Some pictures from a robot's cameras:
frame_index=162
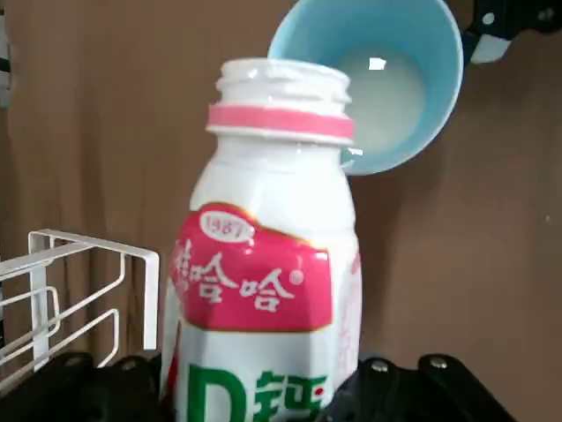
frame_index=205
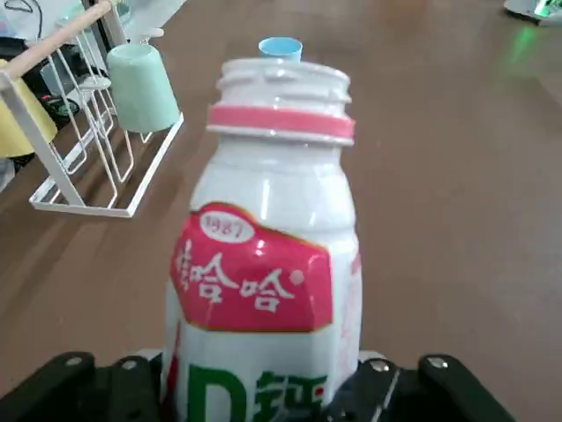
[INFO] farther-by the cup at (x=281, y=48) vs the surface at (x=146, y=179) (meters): 0.157
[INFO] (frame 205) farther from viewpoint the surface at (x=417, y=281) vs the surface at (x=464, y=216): surface at (x=464, y=216)
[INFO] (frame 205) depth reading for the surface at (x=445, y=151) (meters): 0.530
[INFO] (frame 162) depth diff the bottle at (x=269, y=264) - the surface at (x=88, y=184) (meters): -0.217
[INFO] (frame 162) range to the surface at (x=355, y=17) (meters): 0.158
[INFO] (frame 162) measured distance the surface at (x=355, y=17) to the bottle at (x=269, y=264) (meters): 0.136
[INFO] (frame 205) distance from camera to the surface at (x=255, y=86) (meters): 0.082
